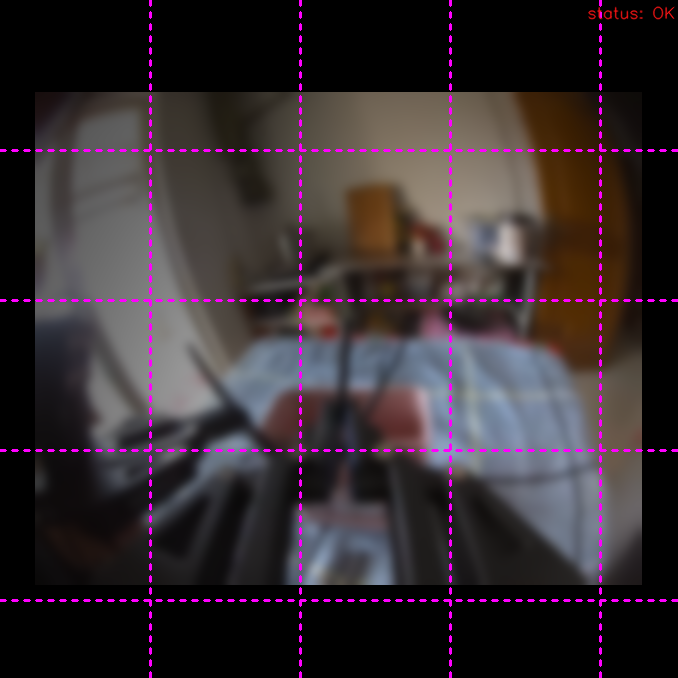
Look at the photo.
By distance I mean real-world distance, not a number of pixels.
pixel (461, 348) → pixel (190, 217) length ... 1.503 metres
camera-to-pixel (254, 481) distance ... 0.063 metres
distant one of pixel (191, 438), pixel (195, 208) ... pixel (195, 208)
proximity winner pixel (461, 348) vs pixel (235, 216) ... pixel (461, 348)
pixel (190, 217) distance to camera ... 1.062 metres
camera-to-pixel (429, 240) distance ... 1.270 metres
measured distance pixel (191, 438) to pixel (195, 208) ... 1.516 metres
